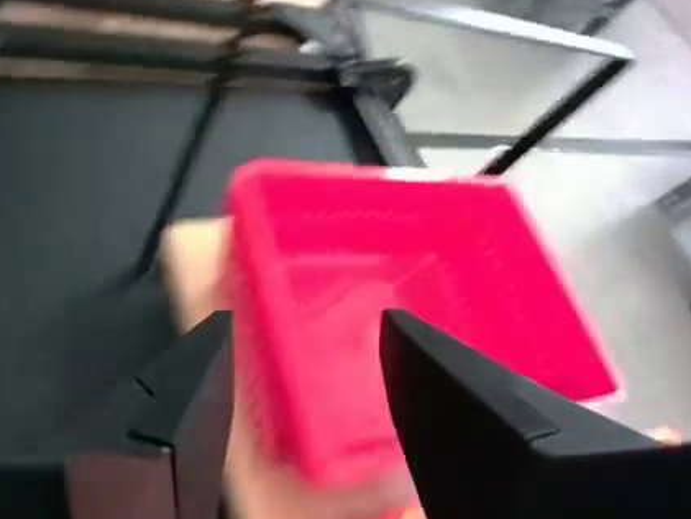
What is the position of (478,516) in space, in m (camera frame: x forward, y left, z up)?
(0.074, -0.017, -0.034)

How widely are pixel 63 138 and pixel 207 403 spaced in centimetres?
27.7

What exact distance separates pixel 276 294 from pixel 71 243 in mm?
131

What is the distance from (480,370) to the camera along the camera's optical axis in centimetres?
8.1

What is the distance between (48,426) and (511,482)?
22.0 cm

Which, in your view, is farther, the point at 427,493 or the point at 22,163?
the point at 22,163

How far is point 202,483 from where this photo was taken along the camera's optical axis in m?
0.07

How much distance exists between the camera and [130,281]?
27.2cm

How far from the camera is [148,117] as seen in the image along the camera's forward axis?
0.33 m

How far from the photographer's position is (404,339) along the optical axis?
96mm

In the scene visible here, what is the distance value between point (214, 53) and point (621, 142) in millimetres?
2484

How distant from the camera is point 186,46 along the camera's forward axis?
362mm

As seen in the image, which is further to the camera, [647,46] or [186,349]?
[647,46]

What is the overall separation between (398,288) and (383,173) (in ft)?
0.24

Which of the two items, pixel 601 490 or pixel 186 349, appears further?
pixel 186 349

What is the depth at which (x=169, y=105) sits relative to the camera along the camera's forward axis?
1.133ft

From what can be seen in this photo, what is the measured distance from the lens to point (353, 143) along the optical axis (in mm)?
433

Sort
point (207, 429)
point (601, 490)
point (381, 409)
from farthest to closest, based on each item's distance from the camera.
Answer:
point (381, 409), point (207, 429), point (601, 490)

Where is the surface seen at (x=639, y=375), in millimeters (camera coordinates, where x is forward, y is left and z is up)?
(1720, -865, -344)

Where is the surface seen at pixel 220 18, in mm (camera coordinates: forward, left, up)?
(396, 95, 184)

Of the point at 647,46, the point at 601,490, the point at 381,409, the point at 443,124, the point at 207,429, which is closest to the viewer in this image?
the point at 601,490

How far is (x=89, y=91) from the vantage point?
0.32 metres

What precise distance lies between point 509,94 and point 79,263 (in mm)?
2195
